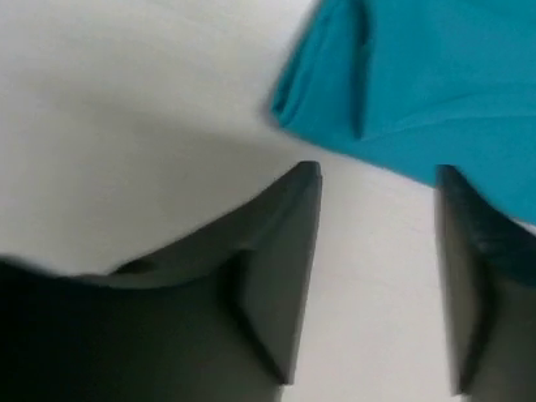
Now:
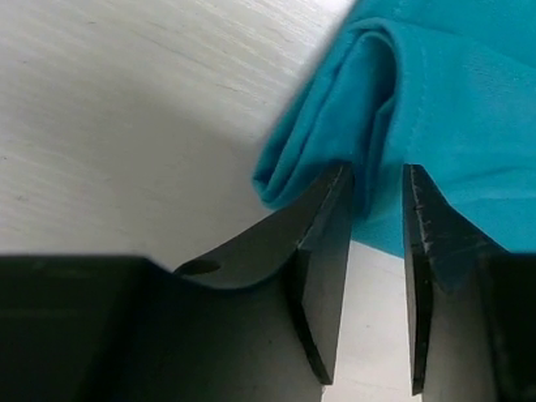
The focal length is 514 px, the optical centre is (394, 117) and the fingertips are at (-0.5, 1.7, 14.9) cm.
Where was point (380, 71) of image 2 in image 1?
[361, 19]
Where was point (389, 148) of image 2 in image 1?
[374, 80]
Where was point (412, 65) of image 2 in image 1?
[385, 15]
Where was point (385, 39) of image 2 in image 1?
out of view
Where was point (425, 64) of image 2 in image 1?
[396, 13]
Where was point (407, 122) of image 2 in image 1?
[384, 61]
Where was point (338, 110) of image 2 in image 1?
[331, 52]
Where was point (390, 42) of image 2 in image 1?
out of view
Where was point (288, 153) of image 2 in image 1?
[296, 87]
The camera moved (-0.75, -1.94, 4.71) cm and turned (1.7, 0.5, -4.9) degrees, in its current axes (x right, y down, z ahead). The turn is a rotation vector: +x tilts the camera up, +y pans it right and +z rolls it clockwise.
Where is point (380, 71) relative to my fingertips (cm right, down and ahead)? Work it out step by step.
Same point in image 1: (361, 19)
Lens distortion: small
With the camera's turn undone = (361, 19) rotated by (-1.7, -0.5, 4.9) degrees = (364, 32)
Disparity in y = 32 - 71 = -39 px
Pixels from centre = 32 - 117 = -85 px
Depth = (focal length * move down - pixels from centre * move ahead) / disparity = (514 * (-1.94) - (-85) * 4.71) / (-39) = (-997.16 - (-400.35)) / (-39) = -596.81 / (-39) = 15.3 cm
Right of the camera = (x - centre x) * depth / focal length = (380 - 394) * 15.3 / 514 = -0.4 cm
Down from the camera = (y - centre y) * depth / focal length = (71 - 117) * 15.3 / 514 = -1.4 cm
Offset = (right, down, depth) - fingertips = (-0.4, -1.4, 15.3) - (-0.5, 1.7, 14.9) = (0.1, -3.1, 0.4) cm
Between the fingers? no
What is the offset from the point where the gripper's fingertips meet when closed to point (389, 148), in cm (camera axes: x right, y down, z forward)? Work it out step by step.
Same point in image 1: (374, 80)
Lens distortion: small
With the camera's turn undone = (374, 80) rotated by (-1.7, -0.5, 4.9) degrees = (372, 94)
Disparity in y = 94 - 148 = -54 px
Pixels from centre = 94 - 117 = -23 px
Depth = (focal length * move down - pixels from centre * move ahead) / disparity = (514 * (-1.94) - (-23) * 4.71) / (-54) = (-997.16 - (-108.33)) / (-54) = -888.83 / (-54) = 16.5 cm
Right of the camera = (x - centre x) * depth / focal length = (389 - 394) * 16.5 / 514 = -0.2 cm
Down from the camera = (y - centre y) * depth / focal length = (148 - 117) * 16.5 / 514 = 1.0 cm
Offset = (right, down, depth) - fingertips = (-0.2, 1.0, 16.5) - (-0.5, 1.7, 14.9) = (0.3, -0.7, 1.6) cm
Between the fingers? no
